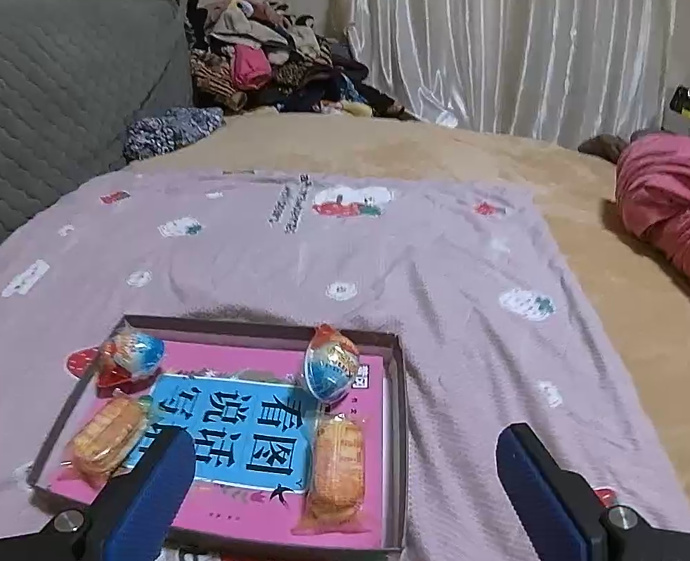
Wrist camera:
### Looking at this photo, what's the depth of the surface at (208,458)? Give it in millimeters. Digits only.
323

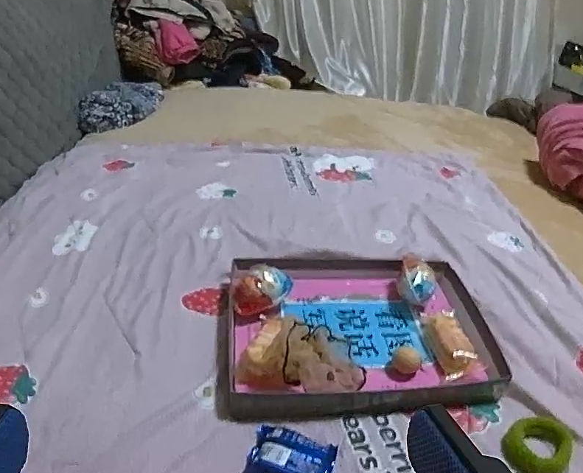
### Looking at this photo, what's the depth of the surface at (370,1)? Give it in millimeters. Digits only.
2410

